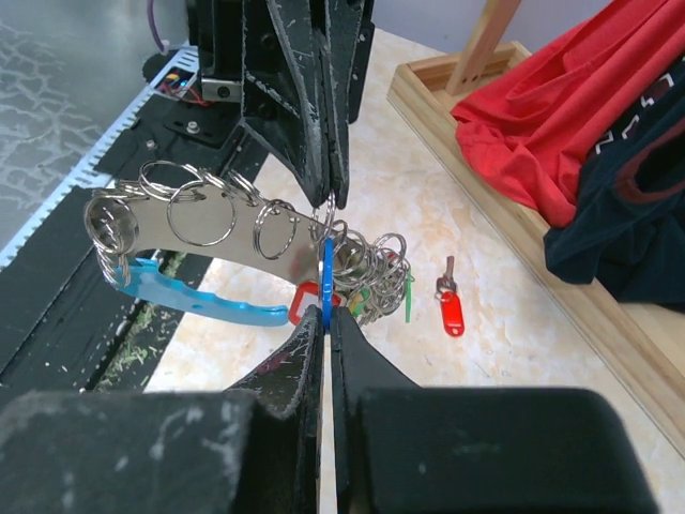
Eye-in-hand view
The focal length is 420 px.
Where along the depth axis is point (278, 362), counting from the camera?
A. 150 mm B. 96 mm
B. 96 mm
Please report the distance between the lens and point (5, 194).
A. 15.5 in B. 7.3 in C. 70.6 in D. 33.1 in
A. 15.5 in
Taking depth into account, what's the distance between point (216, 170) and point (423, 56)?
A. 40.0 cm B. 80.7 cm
A. 40.0 cm
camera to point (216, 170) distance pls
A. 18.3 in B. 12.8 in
A. 18.3 in
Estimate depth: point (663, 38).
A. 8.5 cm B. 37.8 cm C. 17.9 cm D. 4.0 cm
B. 37.8 cm
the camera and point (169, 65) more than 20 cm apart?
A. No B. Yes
B. Yes
